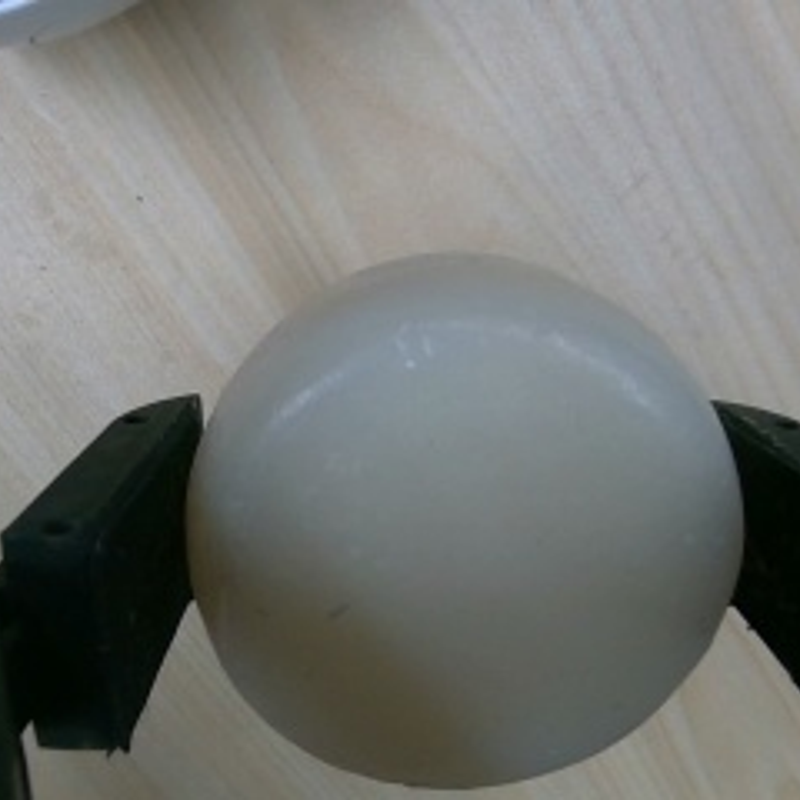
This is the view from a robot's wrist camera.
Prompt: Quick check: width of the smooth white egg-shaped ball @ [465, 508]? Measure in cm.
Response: Around 6.3 cm across.

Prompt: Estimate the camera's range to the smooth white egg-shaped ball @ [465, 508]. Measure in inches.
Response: About 3.0 in.

